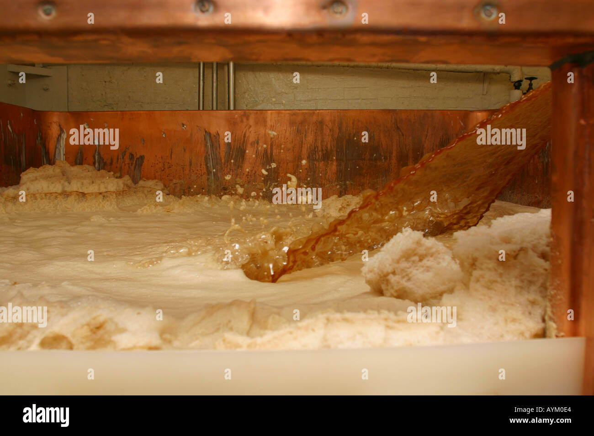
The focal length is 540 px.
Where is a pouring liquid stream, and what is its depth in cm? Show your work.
Location: (415, 193)
Endpoints: (253, 278), (548, 124)
Apparent size = √((548 - 253)² + (278 - 124)²) = 333 px
Real size ≈ 90.2 cm
Distance = focal length × real size / apparent size = 540 × 90.2 / 333 = 146.3 cm
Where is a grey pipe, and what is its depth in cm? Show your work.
Location: (201, 88)
Endpoints: (201, 110), (202, 62)
Apparent size = √((202 - 201)² + (110 - 62)²) = 48 px
Real size ≈ 24.9 cm
Distance = focal length × real size / apparent size = 540 × 24.9 / 48 = 280.1 cm
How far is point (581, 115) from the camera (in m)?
0.86
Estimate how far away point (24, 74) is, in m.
2.81
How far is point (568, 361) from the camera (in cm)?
87.3
